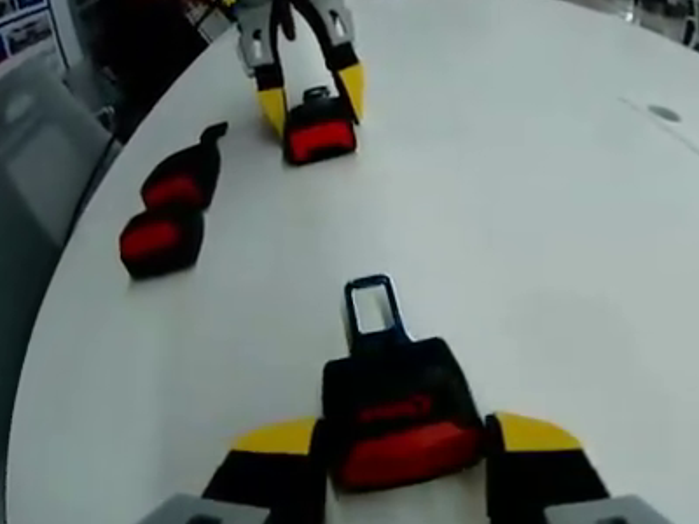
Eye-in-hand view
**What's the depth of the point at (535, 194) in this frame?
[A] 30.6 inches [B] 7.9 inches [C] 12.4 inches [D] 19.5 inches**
[B]

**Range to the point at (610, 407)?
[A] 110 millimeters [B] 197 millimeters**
[A]

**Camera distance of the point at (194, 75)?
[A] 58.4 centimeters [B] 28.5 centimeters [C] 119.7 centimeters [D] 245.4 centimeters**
[A]

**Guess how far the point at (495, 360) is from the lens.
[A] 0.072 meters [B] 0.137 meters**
[B]

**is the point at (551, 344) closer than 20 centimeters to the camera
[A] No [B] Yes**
[B]

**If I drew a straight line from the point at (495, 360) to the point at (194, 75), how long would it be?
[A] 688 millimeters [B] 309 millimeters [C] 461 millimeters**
[A]

